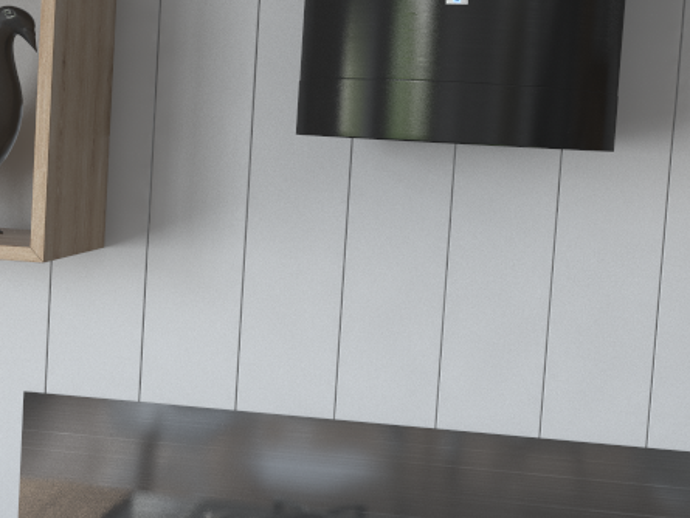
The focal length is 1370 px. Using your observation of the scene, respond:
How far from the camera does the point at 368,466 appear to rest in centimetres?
209

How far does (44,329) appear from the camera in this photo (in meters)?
2.13

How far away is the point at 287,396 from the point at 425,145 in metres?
0.43

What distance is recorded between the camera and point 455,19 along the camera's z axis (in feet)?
5.29

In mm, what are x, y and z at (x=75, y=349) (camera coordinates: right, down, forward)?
(-422, 142, 2122)

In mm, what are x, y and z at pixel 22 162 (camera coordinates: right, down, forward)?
(-504, -151, 2107)

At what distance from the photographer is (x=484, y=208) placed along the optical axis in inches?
80.3

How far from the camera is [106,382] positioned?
6.96 feet

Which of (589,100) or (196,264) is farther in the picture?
(196,264)

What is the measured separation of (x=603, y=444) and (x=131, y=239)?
30.4 inches

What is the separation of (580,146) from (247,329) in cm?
65

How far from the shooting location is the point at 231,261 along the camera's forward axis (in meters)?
2.08

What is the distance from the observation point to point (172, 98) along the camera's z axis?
6.80ft

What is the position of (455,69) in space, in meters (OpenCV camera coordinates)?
(0.13, -0.22, 1.62)

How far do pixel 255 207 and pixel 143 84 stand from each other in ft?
0.84

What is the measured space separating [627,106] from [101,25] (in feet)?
2.54

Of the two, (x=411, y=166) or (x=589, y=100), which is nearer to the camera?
(x=589, y=100)

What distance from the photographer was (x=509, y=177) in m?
2.03

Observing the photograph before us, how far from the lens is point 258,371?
2.09 m

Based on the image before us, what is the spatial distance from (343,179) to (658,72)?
18.7 inches

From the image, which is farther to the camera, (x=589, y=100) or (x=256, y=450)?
(x=256, y=450)
